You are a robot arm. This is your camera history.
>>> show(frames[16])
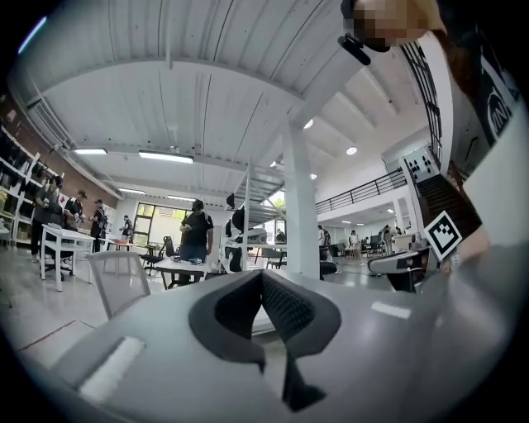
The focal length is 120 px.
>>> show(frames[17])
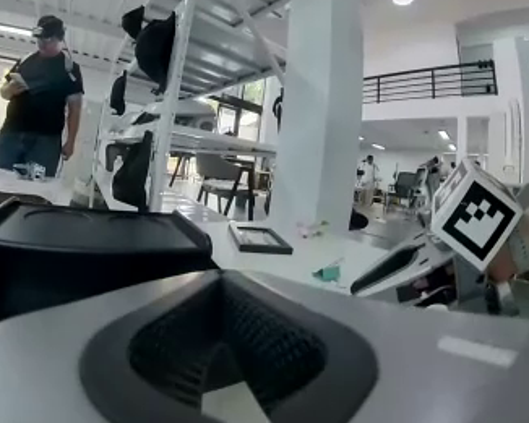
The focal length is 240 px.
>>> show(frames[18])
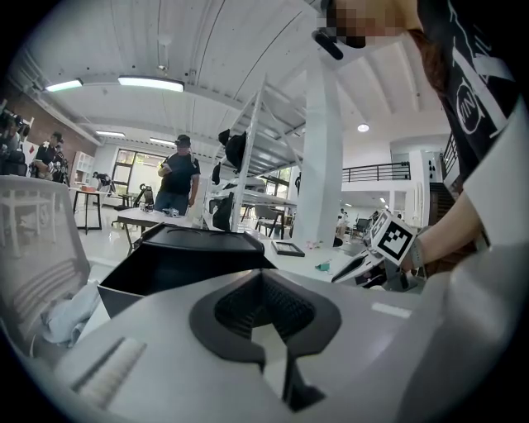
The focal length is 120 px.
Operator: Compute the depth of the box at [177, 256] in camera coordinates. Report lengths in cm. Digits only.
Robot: 20
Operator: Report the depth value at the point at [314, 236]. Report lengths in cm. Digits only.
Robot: 73
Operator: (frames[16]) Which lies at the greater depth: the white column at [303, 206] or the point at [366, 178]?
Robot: point at [366, 178]
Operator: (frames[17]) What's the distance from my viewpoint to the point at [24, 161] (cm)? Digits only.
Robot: 115
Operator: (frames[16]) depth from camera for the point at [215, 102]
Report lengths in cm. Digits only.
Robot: 148
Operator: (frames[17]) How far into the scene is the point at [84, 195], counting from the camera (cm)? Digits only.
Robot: 254
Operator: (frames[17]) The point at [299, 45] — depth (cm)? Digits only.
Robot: 81
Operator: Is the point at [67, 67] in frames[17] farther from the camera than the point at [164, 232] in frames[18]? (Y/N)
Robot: Y
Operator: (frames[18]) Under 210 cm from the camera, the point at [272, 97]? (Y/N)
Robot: Y
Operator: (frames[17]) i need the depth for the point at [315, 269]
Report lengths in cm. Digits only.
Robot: 47
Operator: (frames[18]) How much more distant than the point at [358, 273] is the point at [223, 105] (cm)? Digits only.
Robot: 171
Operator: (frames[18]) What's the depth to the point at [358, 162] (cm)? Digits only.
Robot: 554
